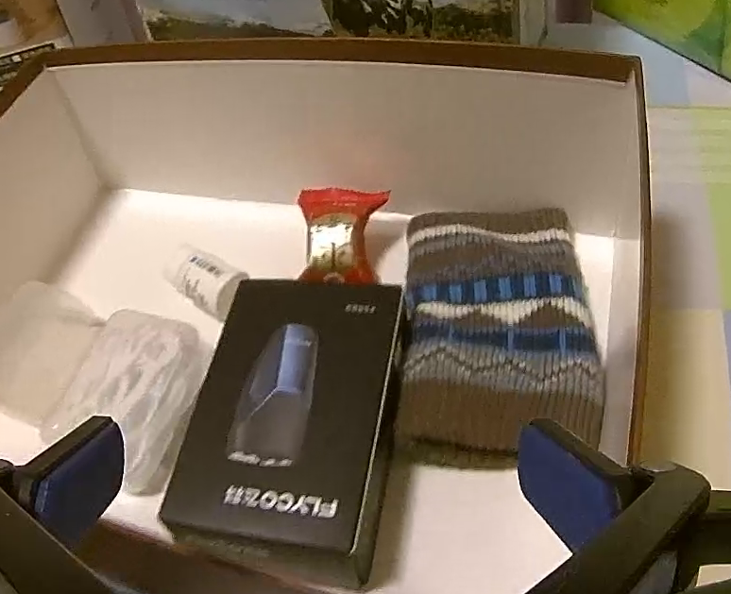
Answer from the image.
[INFO] point column 624, row 281 vs point column 647, row 228 closest: Point column 647, row 228
[INFO] depth to point column 255, row 490: 26.2 cm
[INFO] point column 370, row 537 depth value: 27.1 cm
[INFO] nearer of point column 397, row 350 and point column 491, row 185: Point column 397, row 350
[INFO] point column 491, row 185 distance from point column 647, row 228: 14.5 cm
